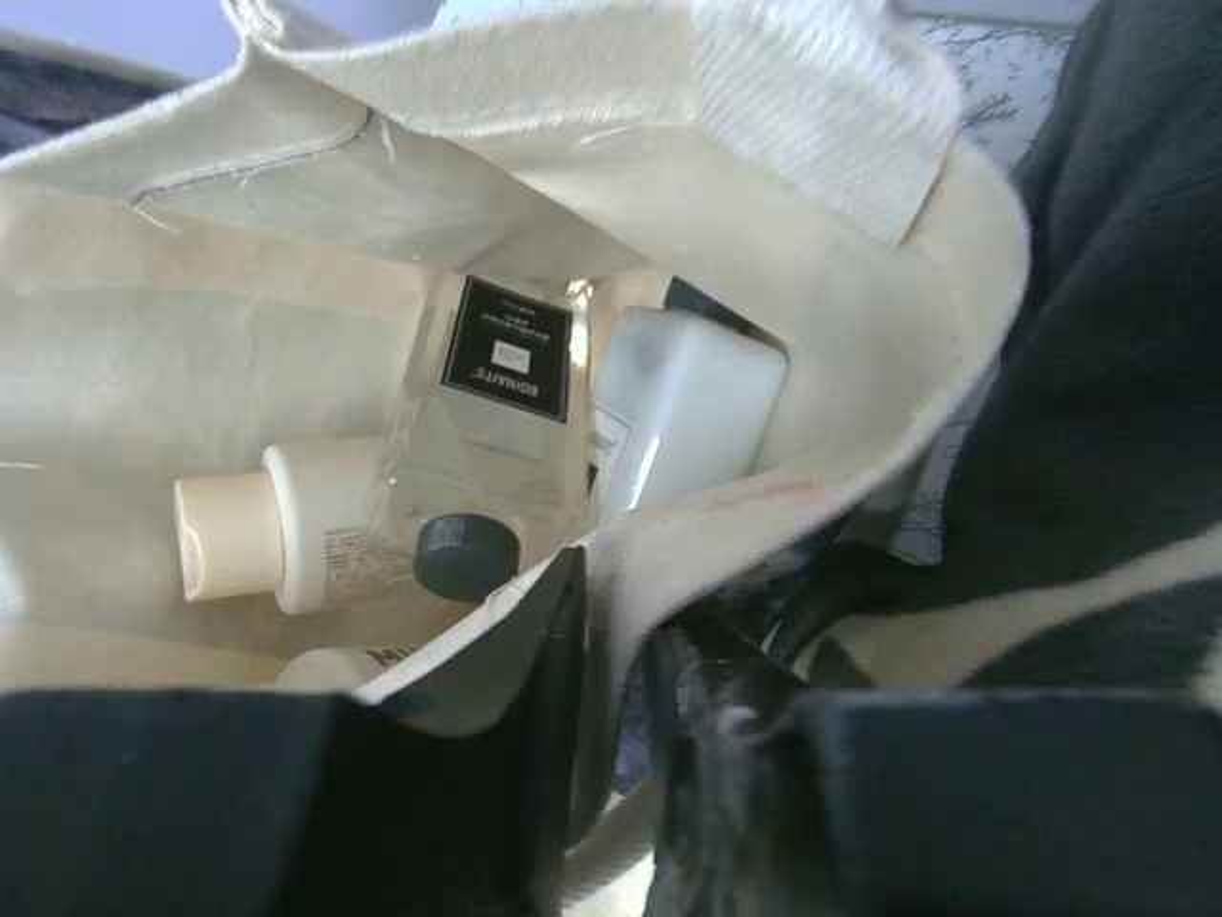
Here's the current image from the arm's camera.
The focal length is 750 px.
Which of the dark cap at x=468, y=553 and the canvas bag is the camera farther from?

the dark cap

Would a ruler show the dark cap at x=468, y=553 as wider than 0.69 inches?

yes

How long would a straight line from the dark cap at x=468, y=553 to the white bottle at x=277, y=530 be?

The distance is about 3.1 inches.

